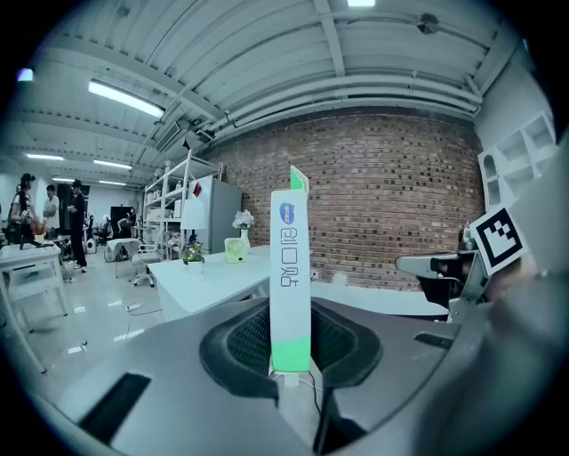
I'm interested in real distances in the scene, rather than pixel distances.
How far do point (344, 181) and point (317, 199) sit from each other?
0.36 metres

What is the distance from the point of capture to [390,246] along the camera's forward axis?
1.18 metres

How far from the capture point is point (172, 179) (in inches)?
81.90

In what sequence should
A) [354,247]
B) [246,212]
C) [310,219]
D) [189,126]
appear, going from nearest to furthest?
[246,212] < [354,247] < [310,219] < [189,126]

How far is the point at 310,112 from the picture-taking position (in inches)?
57.43

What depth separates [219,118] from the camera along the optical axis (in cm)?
169.3

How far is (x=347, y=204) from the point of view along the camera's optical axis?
1.34m

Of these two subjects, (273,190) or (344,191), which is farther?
(273,190)

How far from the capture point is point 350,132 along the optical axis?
4.206 ft

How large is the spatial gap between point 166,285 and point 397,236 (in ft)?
5.87

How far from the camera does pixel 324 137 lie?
140.6 centimetres

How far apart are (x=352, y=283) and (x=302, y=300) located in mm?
1568

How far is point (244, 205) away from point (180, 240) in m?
1.08

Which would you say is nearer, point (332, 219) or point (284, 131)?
point (332, 219)

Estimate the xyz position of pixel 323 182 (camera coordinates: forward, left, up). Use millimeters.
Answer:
(1438, -416, 520)

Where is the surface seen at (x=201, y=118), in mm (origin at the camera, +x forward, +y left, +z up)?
(1781, 1530, 1995)

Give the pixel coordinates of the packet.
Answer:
(290, 277)

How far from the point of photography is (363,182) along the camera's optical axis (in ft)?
4.16
